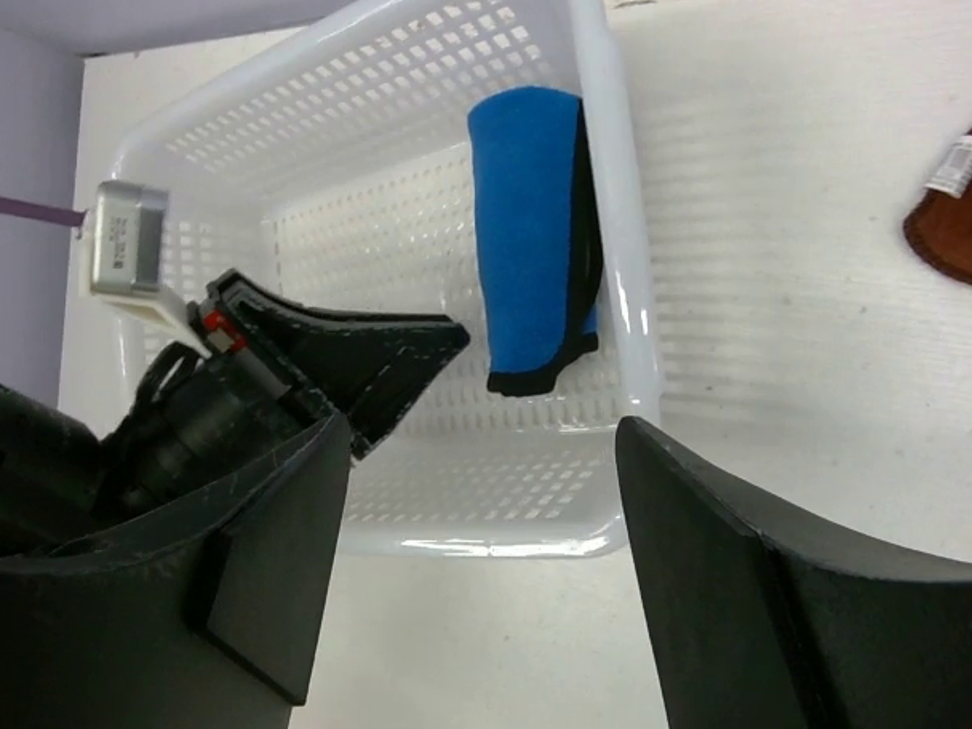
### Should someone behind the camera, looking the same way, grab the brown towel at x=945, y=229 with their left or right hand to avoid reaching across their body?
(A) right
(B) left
A

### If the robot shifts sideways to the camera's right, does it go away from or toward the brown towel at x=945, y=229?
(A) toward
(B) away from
A

